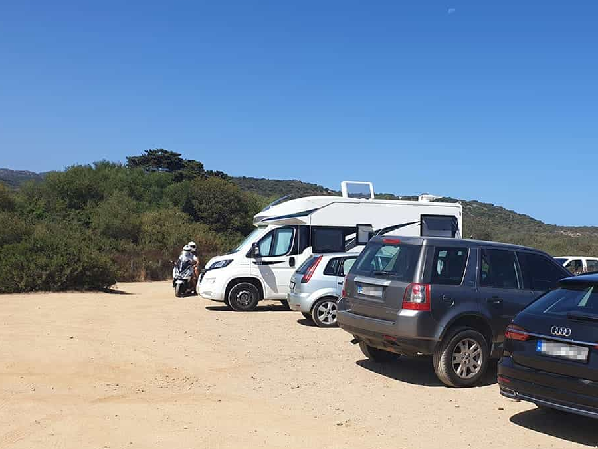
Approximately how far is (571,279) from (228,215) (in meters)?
40.4

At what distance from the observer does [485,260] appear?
9.48 metres

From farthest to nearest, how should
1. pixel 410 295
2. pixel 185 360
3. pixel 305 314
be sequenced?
pixel 305 314, pixel 185 360, pixel 410 295

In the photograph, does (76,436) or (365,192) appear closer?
(76,436)

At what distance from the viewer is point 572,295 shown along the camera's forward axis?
7.00 metres

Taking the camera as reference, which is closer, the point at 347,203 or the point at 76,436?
the point at 76,436

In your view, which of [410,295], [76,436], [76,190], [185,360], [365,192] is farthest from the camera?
[76,190]

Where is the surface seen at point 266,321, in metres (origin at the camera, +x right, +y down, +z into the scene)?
(-0.68, 2.07, 15.09)

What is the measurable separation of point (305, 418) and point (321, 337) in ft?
18.4

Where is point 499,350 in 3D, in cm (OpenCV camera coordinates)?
(268, 169, 930)

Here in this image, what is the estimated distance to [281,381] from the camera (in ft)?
30.2

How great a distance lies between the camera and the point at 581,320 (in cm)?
647

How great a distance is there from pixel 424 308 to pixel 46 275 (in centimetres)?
1385

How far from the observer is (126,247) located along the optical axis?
1269 inches

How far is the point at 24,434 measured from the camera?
6.55 m

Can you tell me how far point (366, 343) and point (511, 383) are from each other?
120 inches

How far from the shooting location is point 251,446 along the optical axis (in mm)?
6292

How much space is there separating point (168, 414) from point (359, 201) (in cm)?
1060

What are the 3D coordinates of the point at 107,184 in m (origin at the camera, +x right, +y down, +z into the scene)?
(-12.21, -2.54, 45.92)

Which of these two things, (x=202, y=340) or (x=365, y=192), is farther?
(x=365, y=192)

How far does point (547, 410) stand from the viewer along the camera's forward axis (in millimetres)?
7815

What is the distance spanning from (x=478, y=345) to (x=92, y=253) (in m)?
14.9

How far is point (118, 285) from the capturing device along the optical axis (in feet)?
82.7
